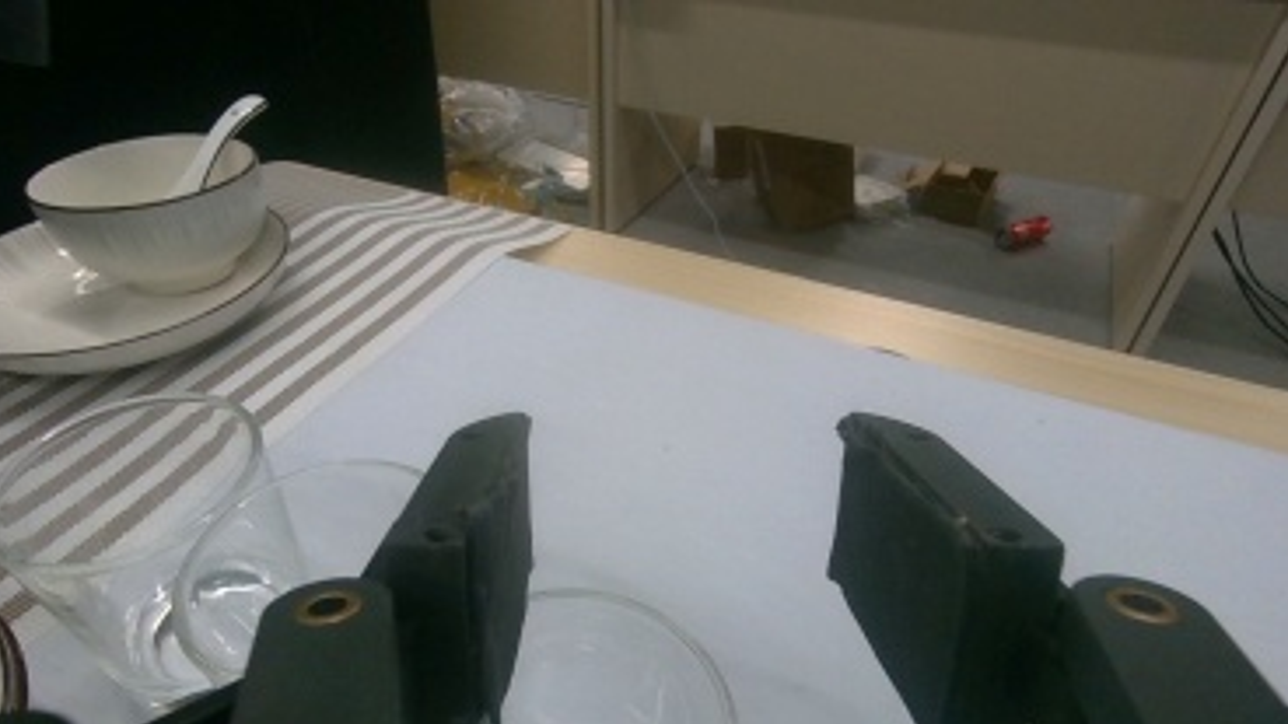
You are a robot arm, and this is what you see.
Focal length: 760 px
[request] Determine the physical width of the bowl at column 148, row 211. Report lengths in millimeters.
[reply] around 102 millimeters
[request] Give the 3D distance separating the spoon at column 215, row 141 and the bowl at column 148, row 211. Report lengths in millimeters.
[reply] around 93 millimeters
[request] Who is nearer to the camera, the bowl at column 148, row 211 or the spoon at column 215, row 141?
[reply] the bowl
